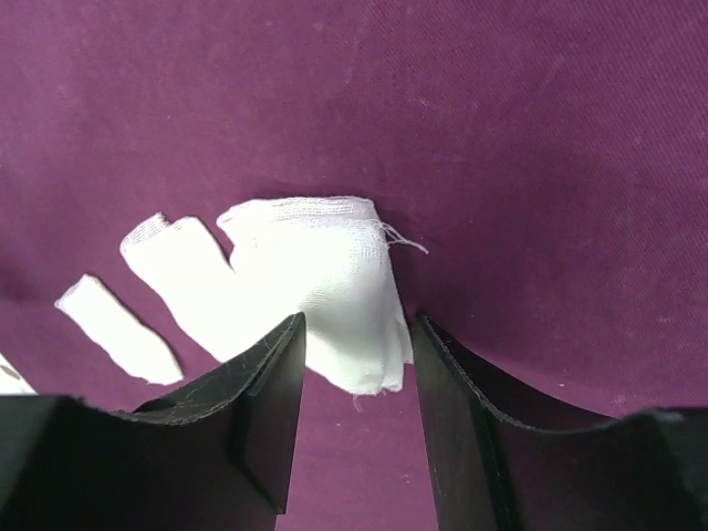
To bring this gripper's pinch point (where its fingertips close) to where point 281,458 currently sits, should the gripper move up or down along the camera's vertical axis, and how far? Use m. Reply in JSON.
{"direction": "down", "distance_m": 0.028}

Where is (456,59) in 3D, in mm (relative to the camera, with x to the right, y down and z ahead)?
(21, -48, 97)

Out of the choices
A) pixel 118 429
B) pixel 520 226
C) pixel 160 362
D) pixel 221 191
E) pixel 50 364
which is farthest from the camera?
pixel 50 364

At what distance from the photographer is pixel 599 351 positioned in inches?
5.02

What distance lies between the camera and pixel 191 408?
0.071 m

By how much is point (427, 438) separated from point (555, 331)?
0.162 ft

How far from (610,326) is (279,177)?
0.105m

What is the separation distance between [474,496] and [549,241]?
0.227ft

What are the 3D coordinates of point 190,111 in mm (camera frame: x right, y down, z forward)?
(-51, -48, 129)

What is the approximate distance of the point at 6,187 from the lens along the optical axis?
185 millimetres

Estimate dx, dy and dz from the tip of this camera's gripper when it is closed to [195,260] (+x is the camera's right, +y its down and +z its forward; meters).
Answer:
(-0.063, -0.023, 0.018)

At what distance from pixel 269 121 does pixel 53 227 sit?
132mm

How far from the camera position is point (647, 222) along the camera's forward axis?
102mm

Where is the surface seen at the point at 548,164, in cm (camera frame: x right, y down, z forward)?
(4.4, -2.6, 10.3)

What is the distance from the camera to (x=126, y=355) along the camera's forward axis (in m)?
0.234

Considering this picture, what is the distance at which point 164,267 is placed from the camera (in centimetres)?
17.7

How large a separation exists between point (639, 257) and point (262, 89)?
0.107 m

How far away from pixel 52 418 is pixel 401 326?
11.7cm

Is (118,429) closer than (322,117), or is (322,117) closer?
(118,429)

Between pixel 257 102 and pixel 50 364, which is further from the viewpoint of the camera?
pixel 50 364

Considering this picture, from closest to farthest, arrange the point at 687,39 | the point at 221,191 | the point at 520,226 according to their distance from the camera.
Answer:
1. the point at 687,39
2. the point at 520,226
3. the point at 221,191

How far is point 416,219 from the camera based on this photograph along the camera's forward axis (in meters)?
0.124

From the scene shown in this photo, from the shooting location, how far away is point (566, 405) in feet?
0.250

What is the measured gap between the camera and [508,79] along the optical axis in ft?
0.313

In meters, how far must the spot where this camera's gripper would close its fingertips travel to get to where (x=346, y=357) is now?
0.013

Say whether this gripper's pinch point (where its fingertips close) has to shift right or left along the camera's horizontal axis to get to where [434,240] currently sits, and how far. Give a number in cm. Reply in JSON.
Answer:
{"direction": "right", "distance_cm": 2.2}

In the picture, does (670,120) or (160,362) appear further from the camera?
(160,362)
